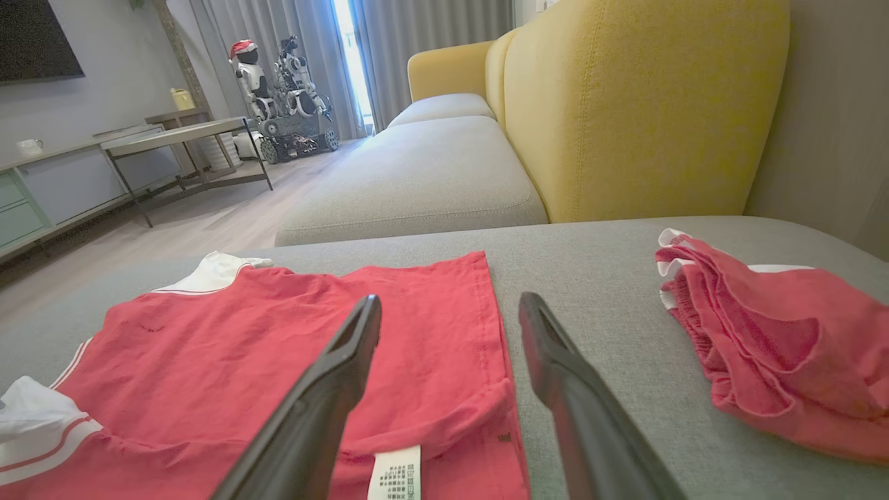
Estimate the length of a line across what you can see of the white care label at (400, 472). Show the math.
Real span ≈ 2.5 cm
Edges: (372, 472), (419, 472)
Span in pixels = 419 − 372 = 47 px
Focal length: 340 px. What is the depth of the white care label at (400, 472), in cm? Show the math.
Depth = focal length × real span ÷ span in pixels = 340 × 2.5 ÷ 47 = 18.1 cm
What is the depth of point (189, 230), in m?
1.826
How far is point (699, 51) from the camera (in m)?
0.445
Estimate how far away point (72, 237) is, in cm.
203.0
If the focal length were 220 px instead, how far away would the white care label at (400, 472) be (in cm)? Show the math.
Depth = focal length × real span ÷ span in pixels = 220 × 2.5 ÷ 47 = 11.7 cm
